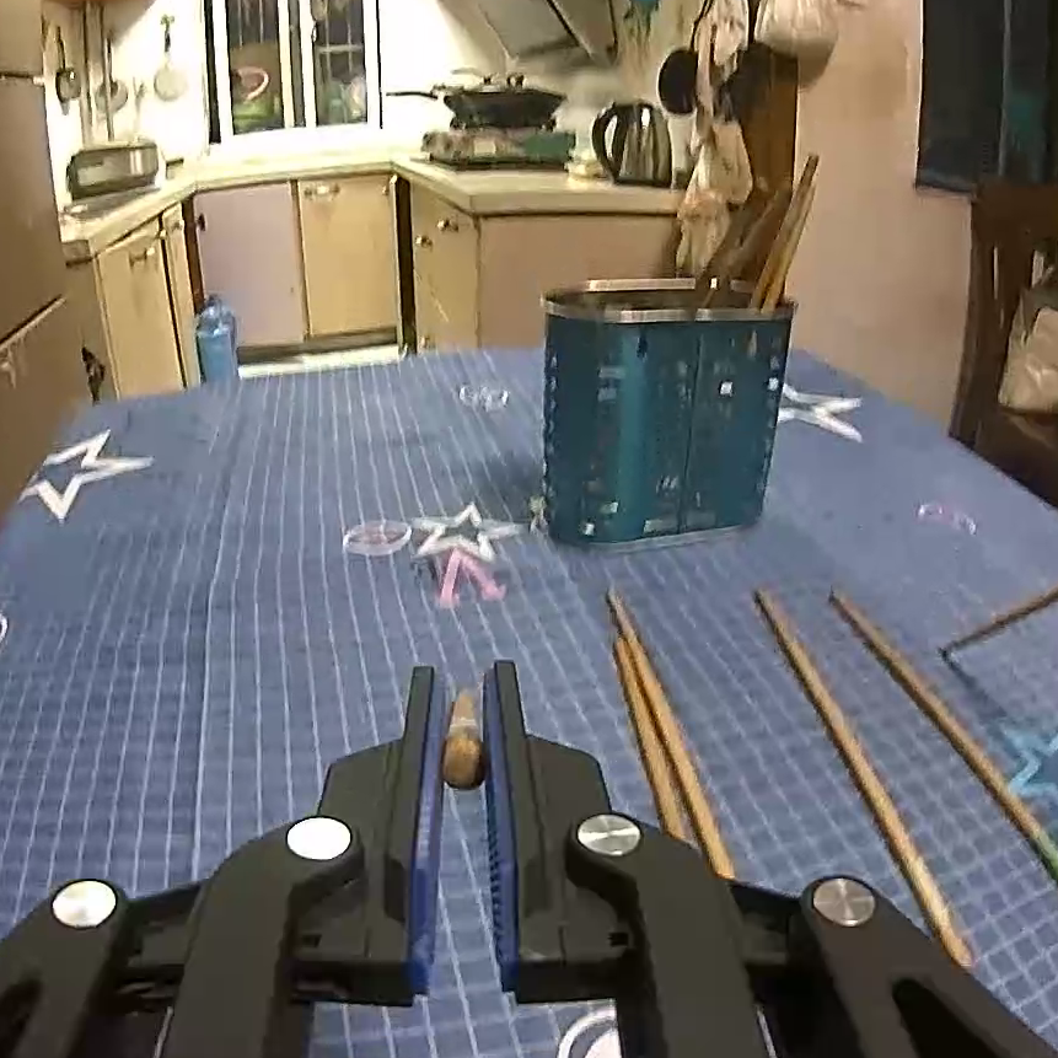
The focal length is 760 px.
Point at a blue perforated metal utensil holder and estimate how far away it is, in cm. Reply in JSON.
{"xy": [662, 418], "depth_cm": 40.6}
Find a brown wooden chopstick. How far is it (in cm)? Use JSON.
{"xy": [460, 755], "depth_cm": 10.8}
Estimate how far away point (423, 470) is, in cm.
53.2
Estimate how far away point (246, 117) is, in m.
2.973
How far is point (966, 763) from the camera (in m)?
0.270
